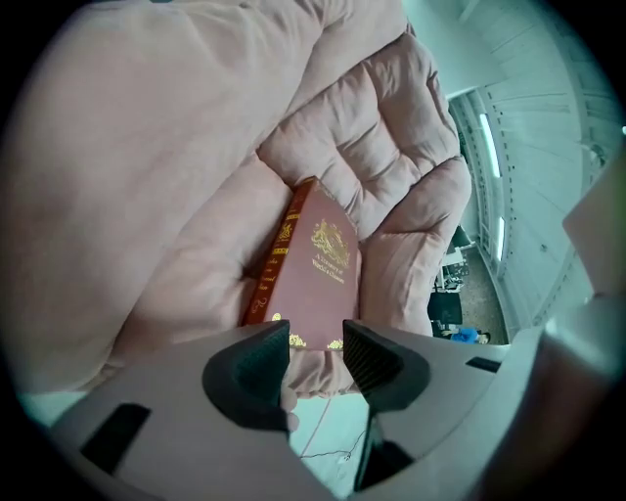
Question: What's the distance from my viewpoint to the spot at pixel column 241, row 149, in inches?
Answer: approx. 4.8 inches

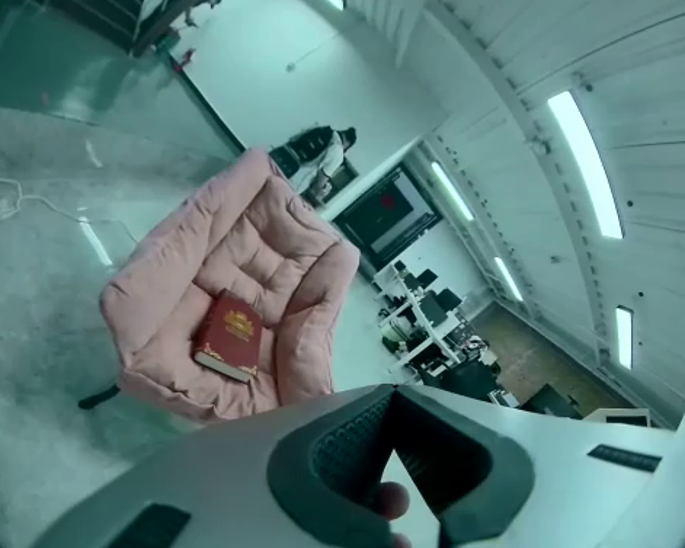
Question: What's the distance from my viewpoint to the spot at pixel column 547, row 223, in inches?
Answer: approx. 76.1 inches

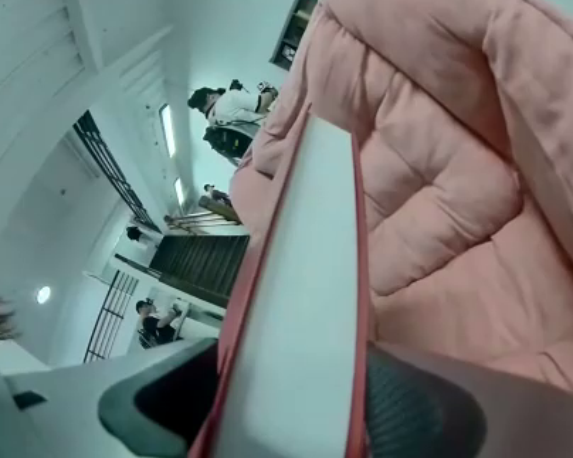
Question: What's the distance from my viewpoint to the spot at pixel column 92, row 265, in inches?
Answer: approx. 166.6 inches

